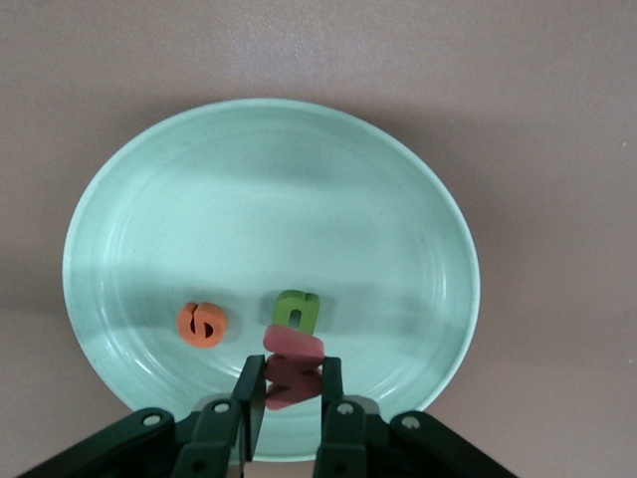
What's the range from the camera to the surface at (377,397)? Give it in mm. 221 millimetres
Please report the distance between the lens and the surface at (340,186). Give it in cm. 18.6 centimetres
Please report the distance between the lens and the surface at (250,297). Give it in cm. 20.9 centimetres
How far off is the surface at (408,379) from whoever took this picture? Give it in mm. 214 millimetres
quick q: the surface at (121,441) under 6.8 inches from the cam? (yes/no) Yes
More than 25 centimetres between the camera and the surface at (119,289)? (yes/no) No
